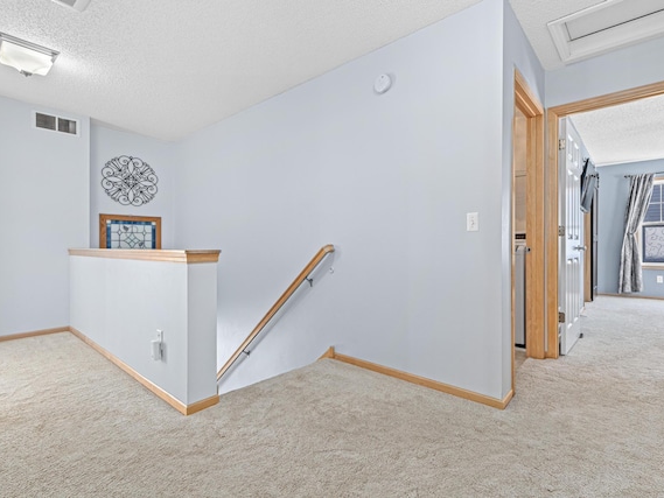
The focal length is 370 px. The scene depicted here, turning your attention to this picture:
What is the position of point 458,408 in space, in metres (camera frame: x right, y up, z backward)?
(0.70, -0.88, -1.99)

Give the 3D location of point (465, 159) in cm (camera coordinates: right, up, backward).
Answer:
(80, 54, -215)

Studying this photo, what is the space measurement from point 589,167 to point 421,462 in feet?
17.4

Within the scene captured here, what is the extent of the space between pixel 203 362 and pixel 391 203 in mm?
1538

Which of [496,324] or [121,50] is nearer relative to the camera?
[496,324]

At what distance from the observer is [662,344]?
127 inches

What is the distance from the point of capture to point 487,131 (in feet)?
6.77

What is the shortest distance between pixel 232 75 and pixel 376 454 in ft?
9.81

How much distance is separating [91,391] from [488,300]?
246 cm

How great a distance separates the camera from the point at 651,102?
11.7 feet

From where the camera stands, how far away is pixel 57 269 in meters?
3.94

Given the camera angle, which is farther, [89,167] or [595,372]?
[89,167]

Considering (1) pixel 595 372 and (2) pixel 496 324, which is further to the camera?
(1) pixel 595 372

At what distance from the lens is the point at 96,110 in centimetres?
390

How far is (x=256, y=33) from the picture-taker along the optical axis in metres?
2.48

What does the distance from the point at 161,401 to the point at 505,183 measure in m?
2.33

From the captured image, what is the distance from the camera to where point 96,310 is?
10.5 feet

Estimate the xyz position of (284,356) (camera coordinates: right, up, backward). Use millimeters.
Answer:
(-438, -992, -3386)

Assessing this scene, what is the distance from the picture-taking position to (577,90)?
8.91ft

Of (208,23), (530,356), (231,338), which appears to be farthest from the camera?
(231,338)

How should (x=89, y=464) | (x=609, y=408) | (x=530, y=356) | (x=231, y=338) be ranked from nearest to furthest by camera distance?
(x=89, y=464) < (x=609, y=408) < (x=530, y=356) < (x=231, y=338)

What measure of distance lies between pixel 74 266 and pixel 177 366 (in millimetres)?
2562

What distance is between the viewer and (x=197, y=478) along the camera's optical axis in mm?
1442
